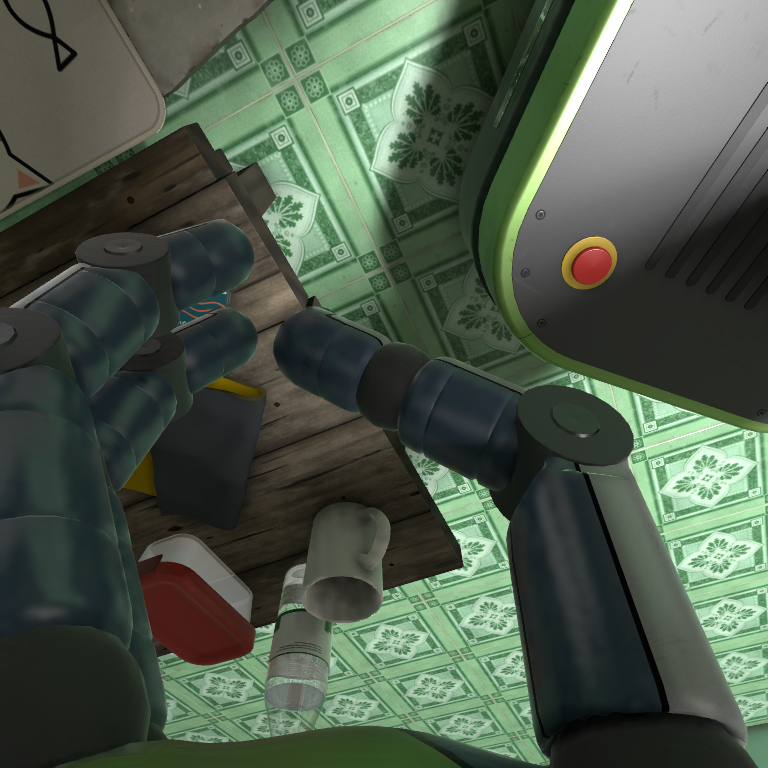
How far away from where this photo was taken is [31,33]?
1.021 ft

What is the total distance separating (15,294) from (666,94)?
0.533 metres

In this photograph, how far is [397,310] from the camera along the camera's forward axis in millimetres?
734

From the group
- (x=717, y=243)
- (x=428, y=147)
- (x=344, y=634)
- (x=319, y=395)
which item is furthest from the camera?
(x=344, y=634)

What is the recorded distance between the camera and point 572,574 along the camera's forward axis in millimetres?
62

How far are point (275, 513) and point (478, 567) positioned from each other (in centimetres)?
65.4

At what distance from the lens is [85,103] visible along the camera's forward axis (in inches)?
13.08

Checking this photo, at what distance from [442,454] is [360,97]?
608 mm

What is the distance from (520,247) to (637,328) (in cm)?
14.5

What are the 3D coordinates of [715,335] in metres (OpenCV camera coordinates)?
(0.317, -0.046, 0.473)

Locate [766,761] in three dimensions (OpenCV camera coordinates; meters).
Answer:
(1.089, 1.074, 1.407)

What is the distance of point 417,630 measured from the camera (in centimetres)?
118.8

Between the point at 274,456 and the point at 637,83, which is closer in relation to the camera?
the point at 637,83

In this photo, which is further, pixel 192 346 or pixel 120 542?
pixel 192 346

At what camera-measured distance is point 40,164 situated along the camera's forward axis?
35.2cm

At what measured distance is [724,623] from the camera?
1185 mm

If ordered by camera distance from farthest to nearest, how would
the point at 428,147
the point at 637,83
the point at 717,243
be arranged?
the point at 428,147 > the point at 717,243 > the point at 637,83

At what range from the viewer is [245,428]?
0.464 metres

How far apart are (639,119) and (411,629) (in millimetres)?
1139

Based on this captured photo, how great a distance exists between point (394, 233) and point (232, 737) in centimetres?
157.6

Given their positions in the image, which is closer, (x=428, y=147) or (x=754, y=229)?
(x=754, y=229)

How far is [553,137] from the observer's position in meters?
0.380

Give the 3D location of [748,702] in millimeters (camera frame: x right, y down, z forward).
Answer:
(1032, 901, 1399)
